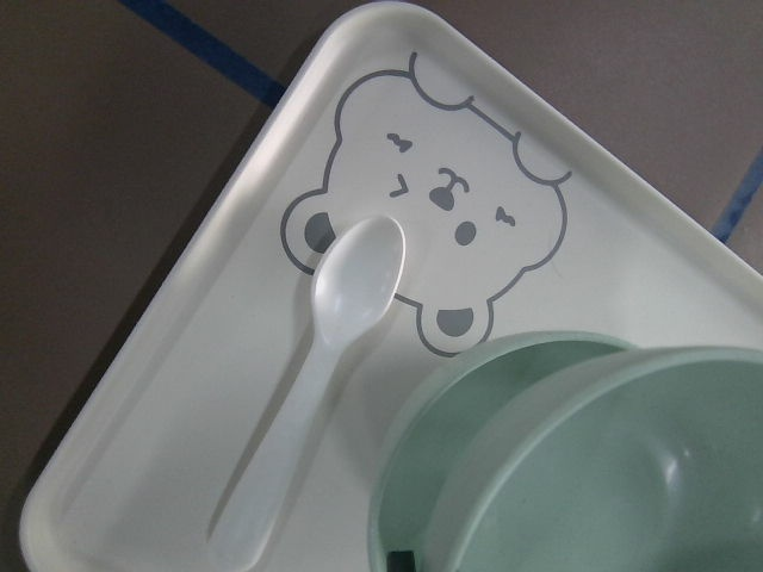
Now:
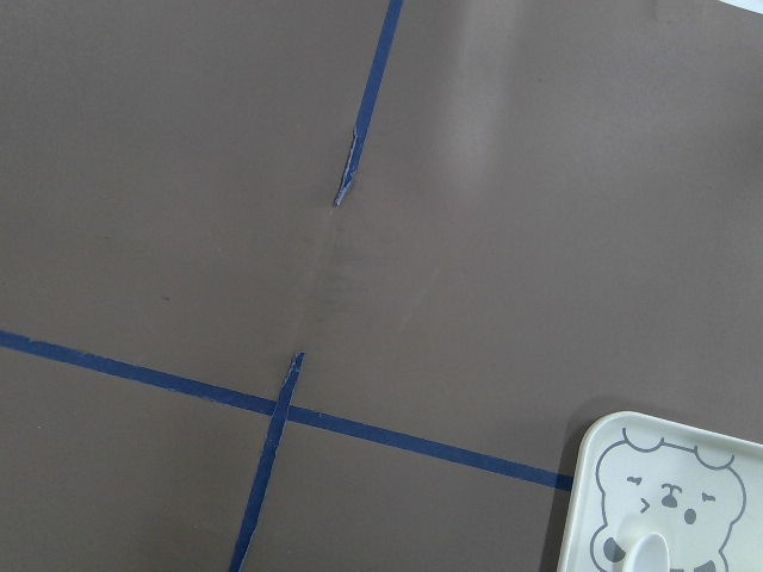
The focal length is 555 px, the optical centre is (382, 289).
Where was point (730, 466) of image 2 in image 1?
[558, 185]
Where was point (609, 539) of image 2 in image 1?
[321, 214]
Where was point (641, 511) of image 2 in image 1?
[391, 194]
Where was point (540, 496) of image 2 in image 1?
[231, 104]
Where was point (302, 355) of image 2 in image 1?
out of view
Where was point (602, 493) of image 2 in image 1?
[337, 140]
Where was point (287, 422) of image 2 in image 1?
out of view
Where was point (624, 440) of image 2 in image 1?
[407, 72]
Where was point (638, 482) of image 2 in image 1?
[404, 147]
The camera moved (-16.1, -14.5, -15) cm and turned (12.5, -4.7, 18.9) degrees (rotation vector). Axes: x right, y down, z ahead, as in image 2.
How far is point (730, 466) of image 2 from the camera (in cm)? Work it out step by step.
In image 1: (558, 185)
Lens distortion: small
With the camera's turn undone = (558, 185) rotated by (-12.5, 4.7, -18.9) degrees = (579, 245)
Disparity in y = 245 − 466 = -221 px
Pixels from centre = 245 − 289 = -44 px
Depth = (focal length × move down − pixels from centre × move ahead) / disparity = (555 × (-14.5) − (-44) × (-15)) / (-221) = (-8047.5 − 660) / (-221) = -8707.5 / (-221) = 39.4 cm
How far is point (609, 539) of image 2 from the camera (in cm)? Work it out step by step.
In image 1: (321, 214)
Lens distortion: small
With the camera's turn undone = (321, 214) rotated by (-12.5, 4.7, -18.9) degrees = (365, 350)
Disparity in x = 365 − 609 = -244 px
Pixels from centre = 365 − 382 = -17 px
Depth = (focal length × move right − pixels from centre × move ahead) / disparity = (555 × (-16.1) − (-17) × (-15)) / (-244) = (-8935.5 − 255) / (-244) = -9190.5 / (-244) = 37.7 cm
